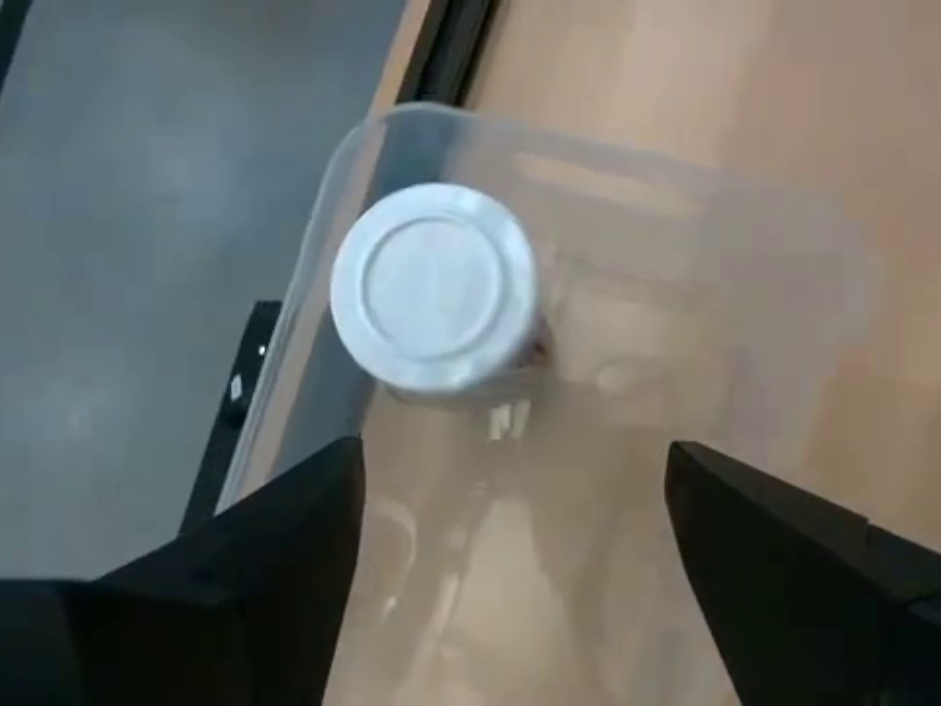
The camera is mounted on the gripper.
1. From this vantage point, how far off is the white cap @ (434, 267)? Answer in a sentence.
From where the picture was taken, the white cap @ (434, 267) is about 5.0 in away.
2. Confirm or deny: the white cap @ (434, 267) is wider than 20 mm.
yes
